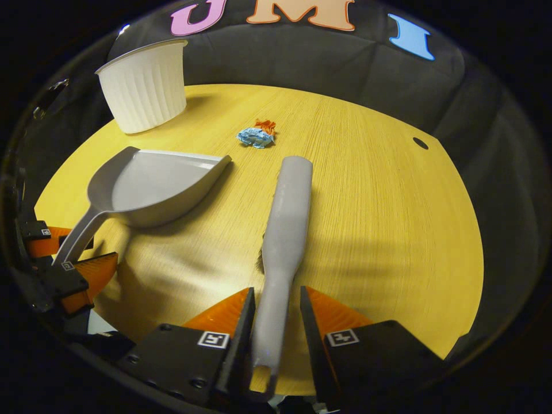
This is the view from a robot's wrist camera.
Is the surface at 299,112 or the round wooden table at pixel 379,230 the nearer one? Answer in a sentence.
In this photo, of the surface at 299,112 and the round wooden table at pixel 379,230, the one closer to the camera is the round wooden table at pixel 379,230.
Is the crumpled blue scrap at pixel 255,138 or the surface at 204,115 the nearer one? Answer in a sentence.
In this photo, of the crumpled blue scrap at pixel 255,138 and the surface at 204,115, the one closer to the camera is the crumpled blue scrap at pixel 255,138.
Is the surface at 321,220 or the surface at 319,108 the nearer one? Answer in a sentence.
In this photo, of the surface at 321,220 and the surface at 319,108, the one closer to the camera is the surface at 321,220.
